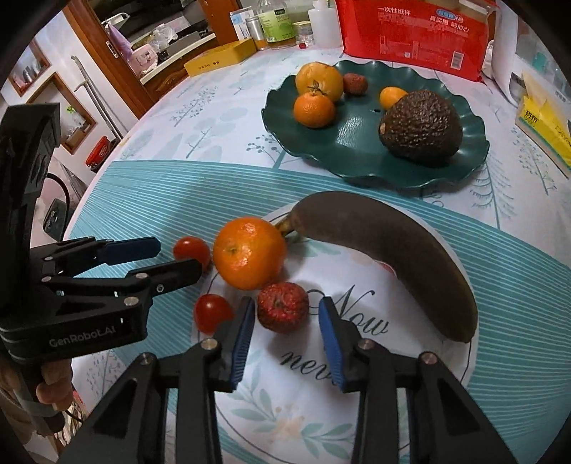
For this image, determine the depth of the white plate at <336, 410>.
Options: 10 cm | 5 cm
10 cm

I'm about to grab the lychee at <283, 307>. How wide is it?
Options: 9 cm | 3 cm | 5 cm | 15 cm
3 cm

What distance is the lychee at <283, 307> from the camera at?
Options: 11 cm | 16 cm | 24 cm | 8 cm
11 cm

